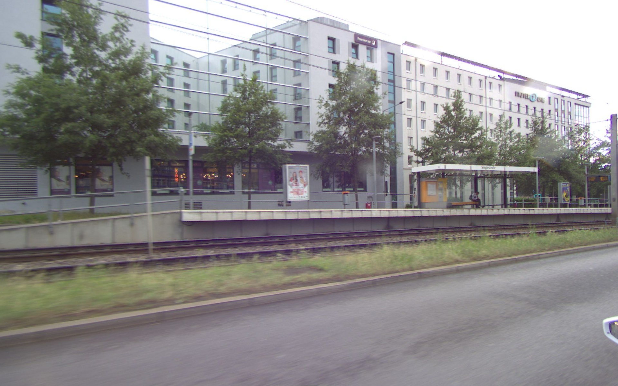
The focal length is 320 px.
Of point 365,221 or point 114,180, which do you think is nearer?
point 365,221

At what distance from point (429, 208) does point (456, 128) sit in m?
27.8

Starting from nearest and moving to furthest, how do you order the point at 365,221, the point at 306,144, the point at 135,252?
the point at 135,252, the point at 365,221, the point at 306,144

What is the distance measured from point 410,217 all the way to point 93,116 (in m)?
20.6

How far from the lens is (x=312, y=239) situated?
12201mm

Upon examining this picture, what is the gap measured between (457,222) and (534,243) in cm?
1187

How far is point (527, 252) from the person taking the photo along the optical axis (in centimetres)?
828

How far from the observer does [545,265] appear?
747 cm

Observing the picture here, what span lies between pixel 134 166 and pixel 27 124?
10.1m

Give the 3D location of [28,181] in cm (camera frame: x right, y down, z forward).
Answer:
(-2413, -112, 2707)

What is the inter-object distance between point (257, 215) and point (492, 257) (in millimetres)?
8919

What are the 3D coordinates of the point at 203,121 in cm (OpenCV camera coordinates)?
(-1337, -875, 3923)

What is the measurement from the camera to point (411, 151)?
1841 inches

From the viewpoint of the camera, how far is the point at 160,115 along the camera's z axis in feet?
73.7

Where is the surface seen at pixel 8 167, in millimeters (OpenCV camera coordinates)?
(-25332, -2274, 26474)

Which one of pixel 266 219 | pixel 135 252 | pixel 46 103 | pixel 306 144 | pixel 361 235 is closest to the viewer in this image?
pixel 135 252

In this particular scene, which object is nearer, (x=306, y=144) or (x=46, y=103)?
(x=46, y=103)

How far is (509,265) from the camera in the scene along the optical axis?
7157 mm

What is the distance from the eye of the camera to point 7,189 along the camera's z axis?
86.5 feet

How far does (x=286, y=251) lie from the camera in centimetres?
947

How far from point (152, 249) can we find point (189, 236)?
3.26 metres

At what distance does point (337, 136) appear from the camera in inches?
1342

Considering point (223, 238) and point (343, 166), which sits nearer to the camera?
point (223, 238)
